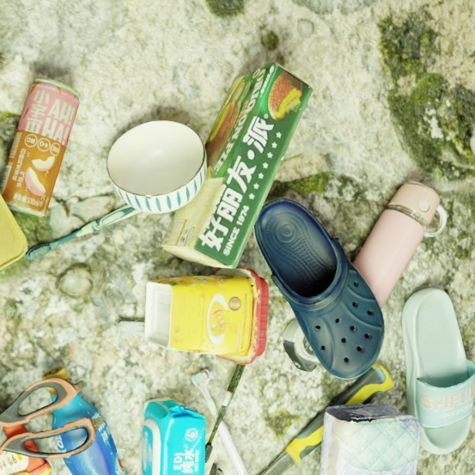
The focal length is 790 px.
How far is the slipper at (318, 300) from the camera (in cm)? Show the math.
Edge pixels: (274, 200), (367, 370)
Physical size across the view: about 24.4 cm
Apparent size = sqrt((367 - 274)^2 + (370 - 200)^2) = 194 px
Depth = focal length * physical size / apparent size = 790 * 24.4 / 194 = 99.4 cm
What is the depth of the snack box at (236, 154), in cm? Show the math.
Edge pixels: (279, 65), (194, 262)
Physical size across the view: about 25.9 cm
Apparent size = sqrt((279 - 194)^2 + (262 - 65)^2) = 215 px
Depth = focal length * physical size / apparent size = 790 * 25.9 / 215 = 95.2 cm
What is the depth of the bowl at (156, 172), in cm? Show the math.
Edge pixels: (106, 167), (206, 167)
Physical size across the view: about 11.8 cm
Apparent size = 206 - 106 = 100 px
Depth = focal length * physical size / apparent size = 790 * 11.8 / 100 = 93.2 cm
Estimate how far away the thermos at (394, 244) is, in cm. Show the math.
Edge pixels: (435, 190), (364, 280)
Physical size across the view: about 15.7 cm
Apparent size = sqrt((435 - 364)^2 + (280 - 190)^2) = 115 px
Depth = focal length * physical size / apparent size = 790 * 15.7 / 115 = 107.9 cm
